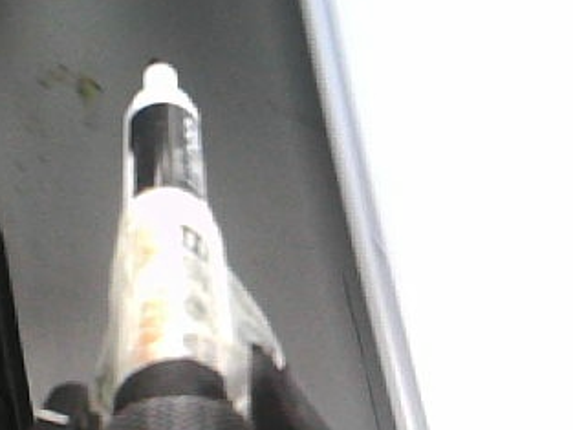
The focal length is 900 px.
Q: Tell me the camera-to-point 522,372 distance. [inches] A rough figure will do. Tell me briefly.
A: Estimated at 16 in.
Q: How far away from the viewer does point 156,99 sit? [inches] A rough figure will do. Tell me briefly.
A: Depth: 7 in.
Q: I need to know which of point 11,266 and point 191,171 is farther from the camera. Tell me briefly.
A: Point 11,266 is deeper.
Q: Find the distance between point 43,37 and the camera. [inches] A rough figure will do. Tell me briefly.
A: Estimated at 43 in.
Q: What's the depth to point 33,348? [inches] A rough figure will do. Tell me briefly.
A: 40 in from the camera.
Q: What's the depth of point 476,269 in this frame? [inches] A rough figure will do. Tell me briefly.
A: Roughly 16 in.
